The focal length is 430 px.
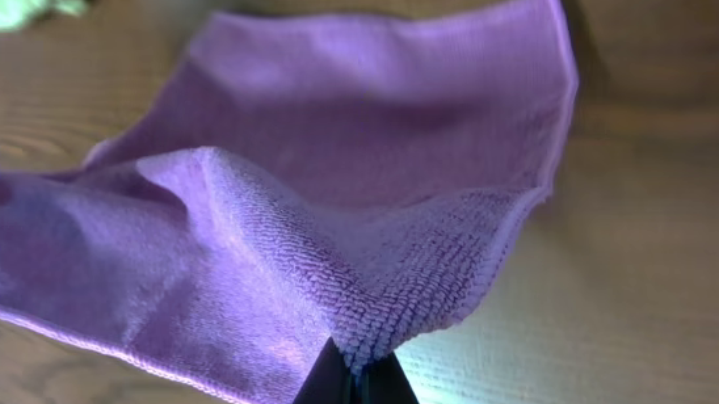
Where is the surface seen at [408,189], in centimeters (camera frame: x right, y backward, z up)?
(2.8, -24.5, 0.7)

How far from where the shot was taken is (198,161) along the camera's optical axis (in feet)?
0.685

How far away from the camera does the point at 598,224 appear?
21.8 cm

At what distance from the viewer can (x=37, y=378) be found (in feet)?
1.280

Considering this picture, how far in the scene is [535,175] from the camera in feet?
0.732

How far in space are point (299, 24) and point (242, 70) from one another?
2.13 inches

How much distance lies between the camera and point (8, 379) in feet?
1.337

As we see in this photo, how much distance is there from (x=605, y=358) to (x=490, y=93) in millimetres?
151

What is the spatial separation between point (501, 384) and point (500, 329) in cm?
3.0

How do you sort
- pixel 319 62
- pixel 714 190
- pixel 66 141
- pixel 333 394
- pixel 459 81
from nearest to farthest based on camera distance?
pixel 333 394
pixel 714 190
pixel 459 81
pixel 319 62
pixel 66 141

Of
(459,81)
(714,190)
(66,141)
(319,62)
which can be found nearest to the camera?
(714,190)

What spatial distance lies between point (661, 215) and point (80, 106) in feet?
1.482

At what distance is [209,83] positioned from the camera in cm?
32.2

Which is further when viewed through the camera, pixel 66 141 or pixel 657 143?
pixel 66 141

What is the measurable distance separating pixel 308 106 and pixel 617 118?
0.181 metres

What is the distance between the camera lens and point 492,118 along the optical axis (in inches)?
9.36

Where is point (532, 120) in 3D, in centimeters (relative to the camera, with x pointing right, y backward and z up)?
(9.2, -22.9, 4.4)

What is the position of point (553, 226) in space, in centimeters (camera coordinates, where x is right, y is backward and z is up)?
(10.3, -22.6, -1.3)

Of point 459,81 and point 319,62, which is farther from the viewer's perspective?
point 319,62

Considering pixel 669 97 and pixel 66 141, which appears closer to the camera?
pixel 669 97

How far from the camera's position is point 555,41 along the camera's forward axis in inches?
9.05

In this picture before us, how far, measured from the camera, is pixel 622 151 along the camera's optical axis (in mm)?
216

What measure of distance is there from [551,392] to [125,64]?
401 mm
